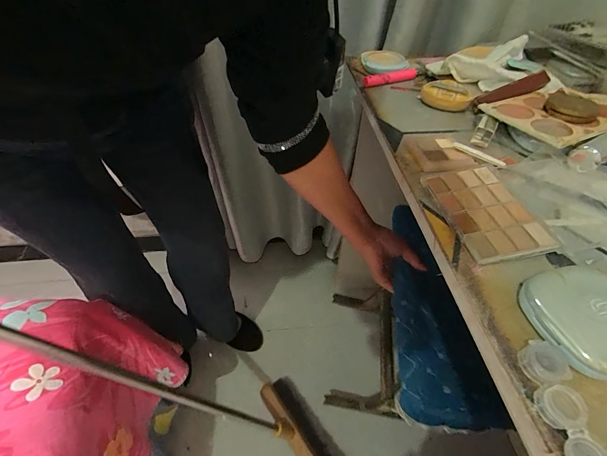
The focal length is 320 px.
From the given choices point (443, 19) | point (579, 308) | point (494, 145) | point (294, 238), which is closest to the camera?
point (579, 308)

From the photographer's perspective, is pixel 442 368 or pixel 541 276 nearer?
pixel 541 276

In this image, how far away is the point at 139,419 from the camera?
57.6 cm

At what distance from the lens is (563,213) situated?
0.964ft

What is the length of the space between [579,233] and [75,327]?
0.645m

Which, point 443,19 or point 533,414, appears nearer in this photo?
point 533,414

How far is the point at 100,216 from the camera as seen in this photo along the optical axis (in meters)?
0.533

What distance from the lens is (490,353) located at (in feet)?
0.696

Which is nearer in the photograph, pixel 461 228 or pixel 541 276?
pixel 541 276

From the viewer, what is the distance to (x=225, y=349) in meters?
0.908

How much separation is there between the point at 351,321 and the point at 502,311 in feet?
2.705

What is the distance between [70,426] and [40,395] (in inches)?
2.20

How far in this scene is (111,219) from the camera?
1.815 ft

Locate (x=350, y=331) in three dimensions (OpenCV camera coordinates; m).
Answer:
(0.149, 0.326, 1.000)

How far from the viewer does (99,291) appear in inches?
20.74

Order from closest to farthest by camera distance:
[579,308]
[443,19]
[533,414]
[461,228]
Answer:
[533,414] < [579,308] < [461,228] < [443,19]

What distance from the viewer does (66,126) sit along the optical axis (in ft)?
1.289

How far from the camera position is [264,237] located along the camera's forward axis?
1.001 meters

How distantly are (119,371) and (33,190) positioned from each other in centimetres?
27.9

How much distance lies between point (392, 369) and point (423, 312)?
1.012 feet

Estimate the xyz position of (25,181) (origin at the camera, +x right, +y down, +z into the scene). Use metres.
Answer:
(-0.380, -0.063, 0.433)

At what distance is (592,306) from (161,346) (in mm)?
630

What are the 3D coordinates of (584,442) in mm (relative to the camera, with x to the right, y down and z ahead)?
(148, 112, 166)
